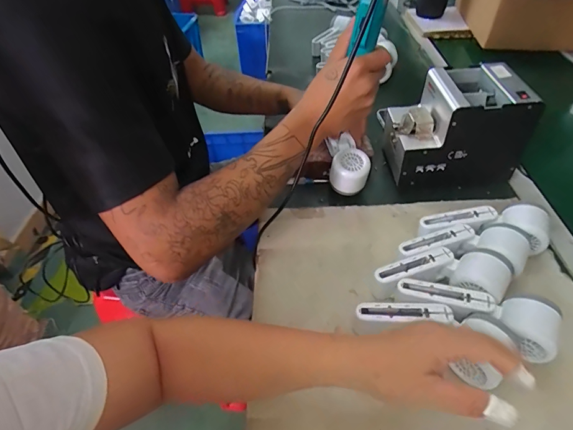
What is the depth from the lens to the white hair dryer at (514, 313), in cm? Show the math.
Edge pixels: (402, 279), (554, 358)
Actual size across the line of sight ≈ 19.4 cm
Apparent size = √((554 − 402)² + (358 − 279)²) = 171 px
Focal length ≈ 370 px
Depth = focal length × actual size / apparent size = 370 × 19.4 / 171 = 42.0 cm
